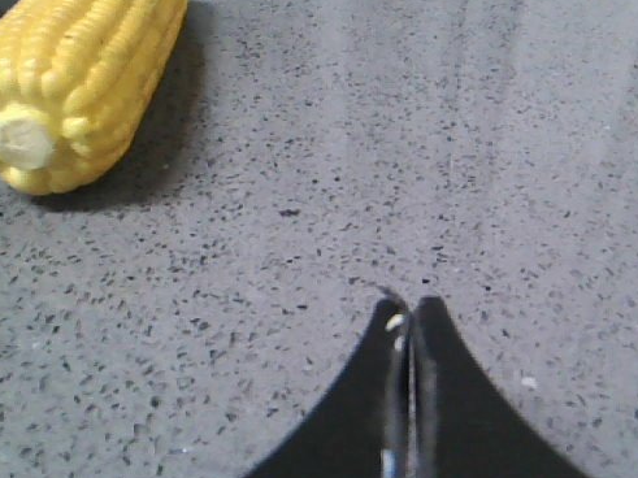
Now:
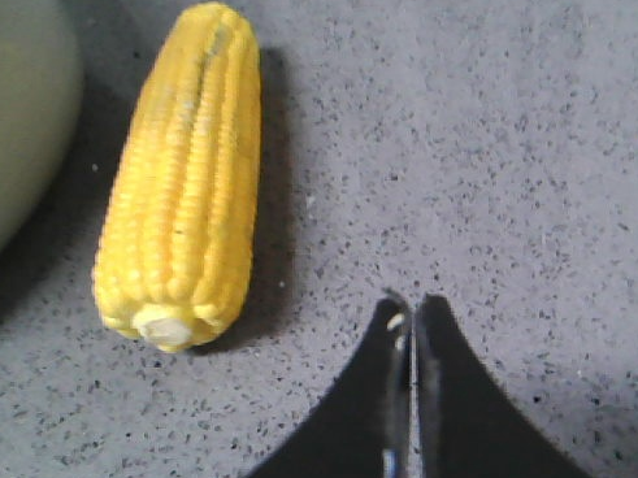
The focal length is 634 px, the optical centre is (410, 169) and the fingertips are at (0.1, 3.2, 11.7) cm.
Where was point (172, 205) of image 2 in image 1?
[68, 18]
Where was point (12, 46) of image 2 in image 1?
out of view
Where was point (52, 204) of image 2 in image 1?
out of view
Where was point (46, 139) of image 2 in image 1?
out of view
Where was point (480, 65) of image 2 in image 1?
[408, 40]
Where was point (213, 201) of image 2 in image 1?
[113, 36]
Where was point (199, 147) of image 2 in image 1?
out of view
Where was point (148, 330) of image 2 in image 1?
[4, 137]
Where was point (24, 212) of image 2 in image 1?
out of view
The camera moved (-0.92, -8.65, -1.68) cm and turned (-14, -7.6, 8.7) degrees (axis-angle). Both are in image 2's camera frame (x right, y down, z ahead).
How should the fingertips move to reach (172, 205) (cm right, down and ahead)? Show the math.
Match in image 1: (68, 18)
Lens distortion: small
Corrected for the turn = (68, 18) rotated by (14, 7.6, -8.7) degrees = (117, -92)
Disparity in y = -92 − 205 = -297 px
Pixels from centre = -92 − 169 = -261 px
Depth = (focal length × move down − pixels from centre × move ahead) ÷ disparity = (634 × (-8.65) − (-261) × (-1.68)) ÷ (-297) = (-5484.1 − 438.48) ÷ (-297) = -5922.58 ÷ (-297) = 19.9 cm
Right of the camera = (x − centre x) × depth ÷ focal length = (172 − 410) × 19.9 ÷ 634 = -7.5 cm
Down from the camera = (y − centre y) × depth ÷ focal length = (205 − 169) × 19.9 ÷ 634 = 1.1 cm
Offset = (right, down, depth) − fingertips = (-7.5, 1.1, 19.9) − (0.1, 3.2, 11.7) = (-7.6, -2.1, 8.2) cm
Between the fingers? no
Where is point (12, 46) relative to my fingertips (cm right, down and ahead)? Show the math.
Match in image 1: out of view, so can't triangulate
Estimated depth ≈ 25.4 cm
Right of the camera ≈ -15.7 cm
Down from the camera ≈ -4.9 cm
Offset = (right, down, depth) − fingertips = (-15.7, -4.9, 25.4) − (0.1, 3.2, 11.7) = (-15.8, -8.1, 13.7) cm
Between the fingers? no
